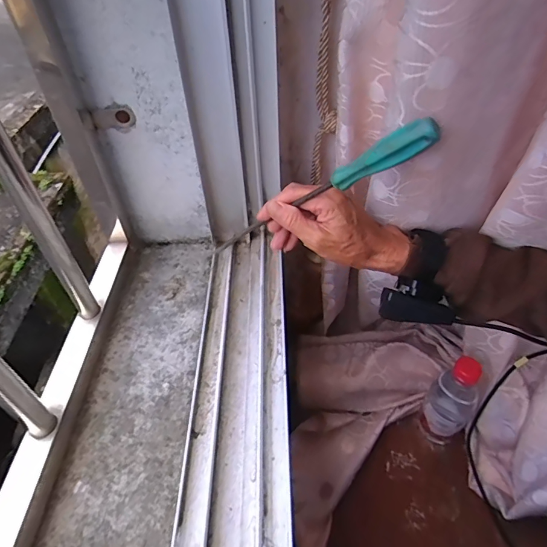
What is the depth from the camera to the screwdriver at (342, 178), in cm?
38.3
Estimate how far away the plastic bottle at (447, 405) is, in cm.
56.7
